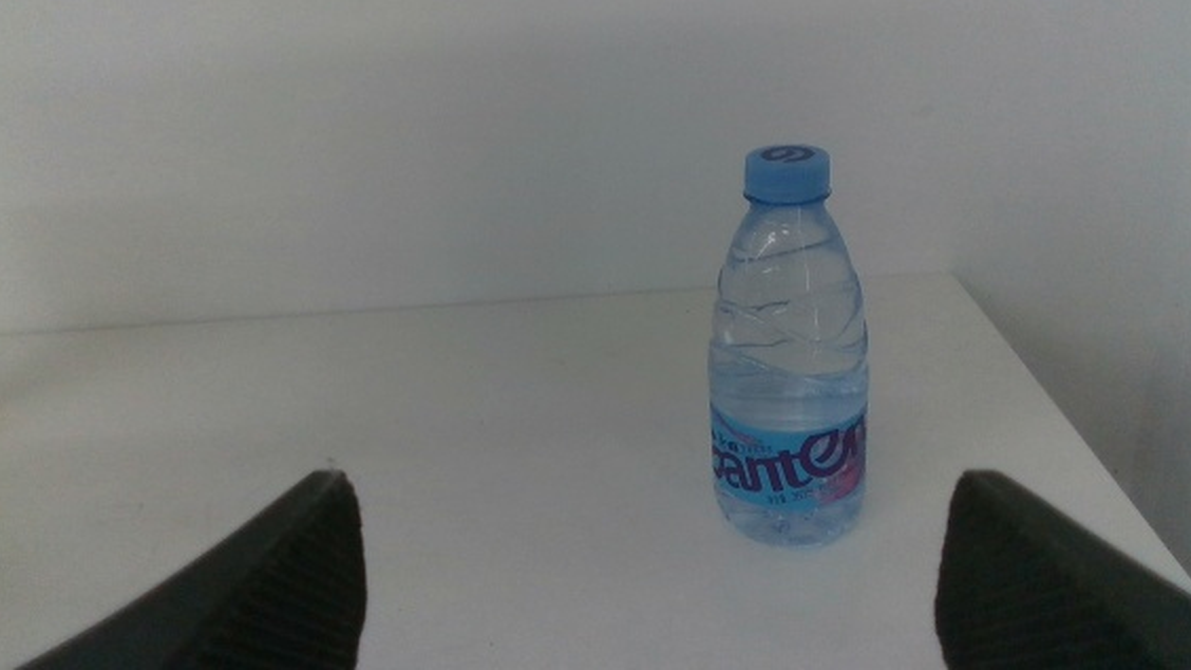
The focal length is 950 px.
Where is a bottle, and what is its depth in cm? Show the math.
Location: (792, 339)
Endpoints: (787, 146), (787, 544)
Size in the image = 544 − 146 = 398 px
Physical size ≈ 16.7 cm
Distance from the camera = focal length × physical size ÷ size in the image = 950 × 16.7 ÷ 398 = 39.9 cm
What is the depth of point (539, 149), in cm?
62.5
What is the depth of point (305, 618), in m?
0.099
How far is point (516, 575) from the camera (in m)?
0.405
